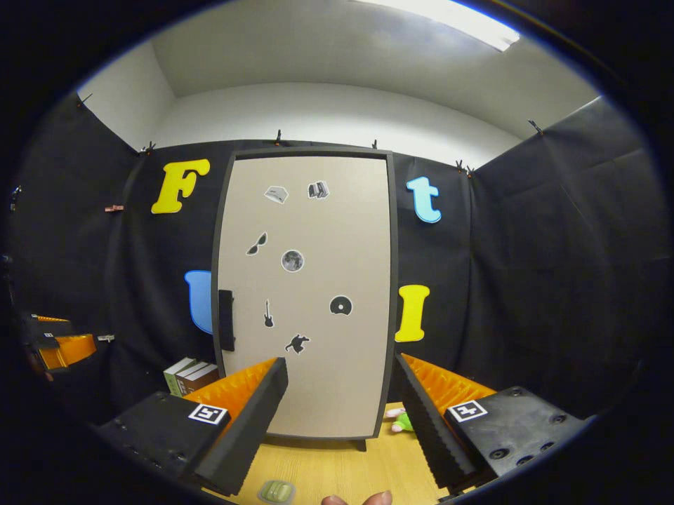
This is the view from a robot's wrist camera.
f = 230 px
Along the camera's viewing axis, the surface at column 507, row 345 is 0.700m out.
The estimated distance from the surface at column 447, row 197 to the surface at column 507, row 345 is 0.896m.
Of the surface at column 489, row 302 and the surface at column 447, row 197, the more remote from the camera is the surface at column 447, row 197.
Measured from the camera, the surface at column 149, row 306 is 0.550m away.
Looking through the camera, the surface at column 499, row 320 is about 0.790m away.
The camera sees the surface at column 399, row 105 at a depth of 1.164m.
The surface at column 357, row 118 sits 1.032m from the camera.
